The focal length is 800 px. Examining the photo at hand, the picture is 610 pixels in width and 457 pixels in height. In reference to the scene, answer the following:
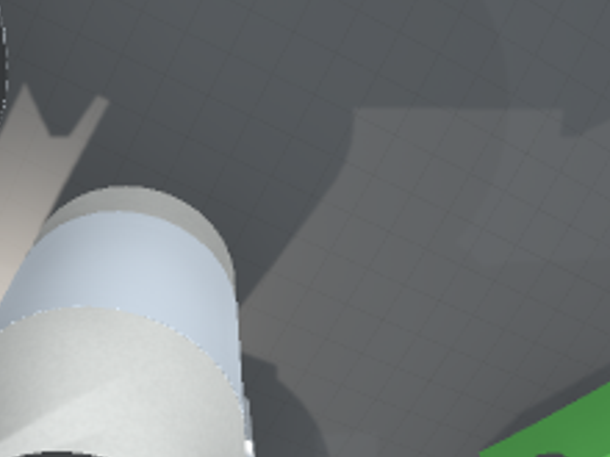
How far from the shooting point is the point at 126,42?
0.147 m

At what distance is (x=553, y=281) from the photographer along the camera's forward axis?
6.98 inches

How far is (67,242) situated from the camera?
132 mm

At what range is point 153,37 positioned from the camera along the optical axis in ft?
0.484

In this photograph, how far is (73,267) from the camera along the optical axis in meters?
0.121

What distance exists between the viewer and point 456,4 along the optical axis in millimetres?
152

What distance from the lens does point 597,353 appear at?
186 mm

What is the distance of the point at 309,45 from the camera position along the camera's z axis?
152 millimetres

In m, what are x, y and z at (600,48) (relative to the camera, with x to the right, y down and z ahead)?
(0.063, -0.037, 0.159)
